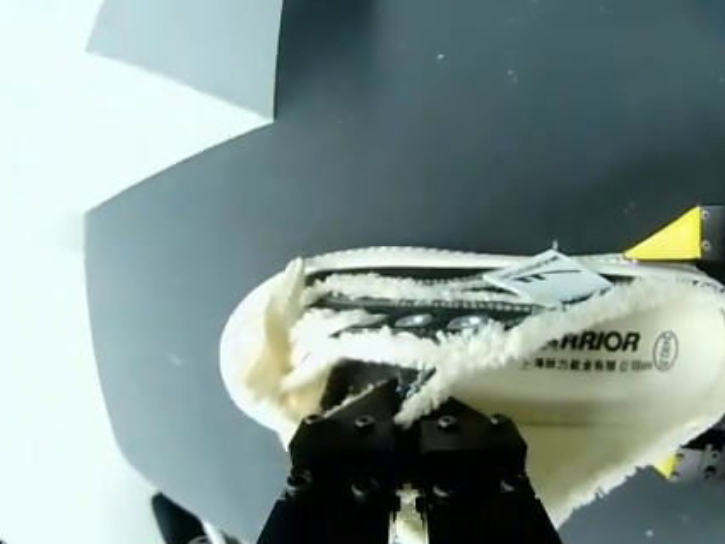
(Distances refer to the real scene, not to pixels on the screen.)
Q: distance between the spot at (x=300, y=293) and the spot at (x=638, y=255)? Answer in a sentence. From the spot at (x=300, y=293) to the spot at (x=638, y=255) it is 140mm.
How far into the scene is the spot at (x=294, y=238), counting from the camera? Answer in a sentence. The range from the camera to the spot at (x=294, y=238) is 220mm.
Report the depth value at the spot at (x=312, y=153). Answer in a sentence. The camera sees the spot at (x=312, y=153) at a depth of 211mm.
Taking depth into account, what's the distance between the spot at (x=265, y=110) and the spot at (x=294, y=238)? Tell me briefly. Straight-line distance, the spot at (x=265, y=110) to the spot at (x=294, y=238): 89mm.
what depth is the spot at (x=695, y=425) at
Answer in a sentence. The distance from the camera to the spot at (x=695, y=425) comes out to 88mm.
